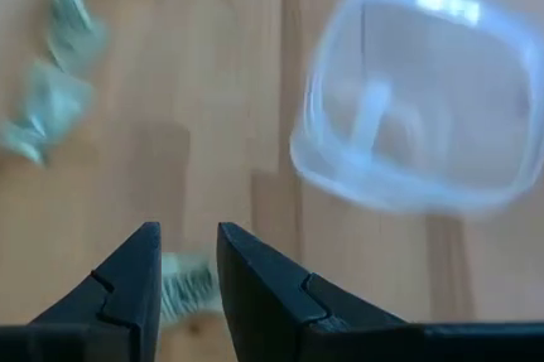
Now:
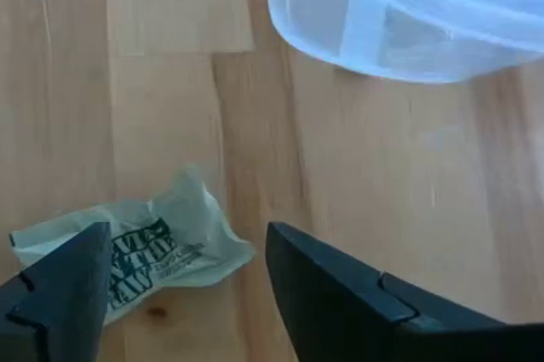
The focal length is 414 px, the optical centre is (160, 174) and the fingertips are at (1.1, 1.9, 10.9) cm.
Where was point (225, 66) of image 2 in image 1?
[259, 180]
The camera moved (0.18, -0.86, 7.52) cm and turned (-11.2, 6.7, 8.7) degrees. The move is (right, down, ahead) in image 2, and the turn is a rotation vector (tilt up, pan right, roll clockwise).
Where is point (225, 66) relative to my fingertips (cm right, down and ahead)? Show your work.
In image 1: (259, 180)
Lens distortion: small, but there's too little parallax to triangulate reliably
Estimated depth ≈ 12.3 cm
Right of the camera = (x - centre x) * depth / focal length = (225 - 160) * 12.3 / 414 = 1.9 cm
Down from the camera = (y - centre y) * depth / focal length = (66 - 174) * 12.3 / 414 = -3.2 cm
Offset = (right, down, depth) - fingertips = (1.9, -3.2, 12.3) - (1.1, 1.9, 10.9) = (0.8, -5.1, 1.4) cm
Between the fingers? no
